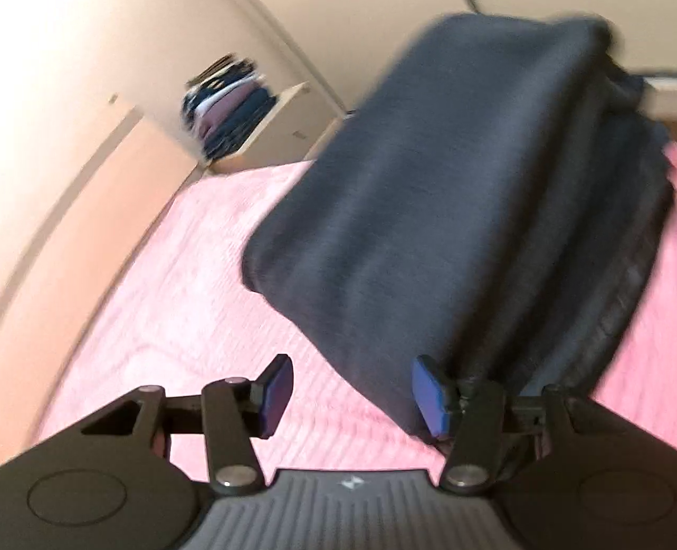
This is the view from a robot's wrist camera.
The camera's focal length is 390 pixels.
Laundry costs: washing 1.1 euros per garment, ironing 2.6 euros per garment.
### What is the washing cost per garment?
1.1 euros

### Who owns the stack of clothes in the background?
Can't tell from the photo.

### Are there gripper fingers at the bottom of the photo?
Yes, there are.

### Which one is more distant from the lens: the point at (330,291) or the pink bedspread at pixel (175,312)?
pink bedspread at pixel (175,312)

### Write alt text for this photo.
A black gripper in front of folded dark fabric lying on a pink bed, with a pile of folded clothes behind.

